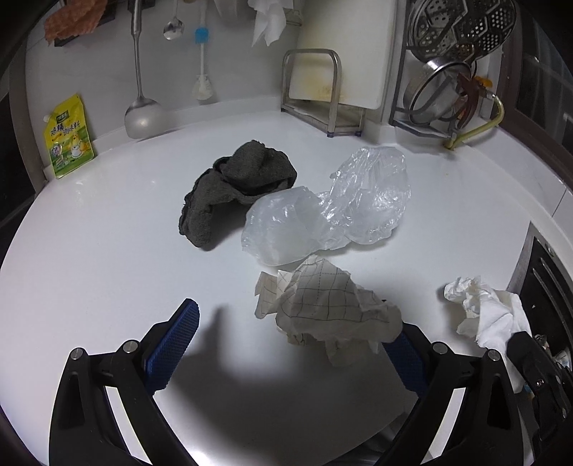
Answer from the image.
Which one is less deep in the scene, the hanging ladle near 141,115 or the spot at 356,264? Between the hanging ladle near 141,115 and the spot at 356,264, the one that comes first in depth is the spot at 356,264.
Where in the image do you see a metal rack, and how far from the camera (in cm)? 322,97, 35cm
depth of the spot at 360,379 Relative to the camera, the spot at 360,379 sits at a depth of 11cm.
Give the pixel coordinates of the dark grey cloth. 236,190
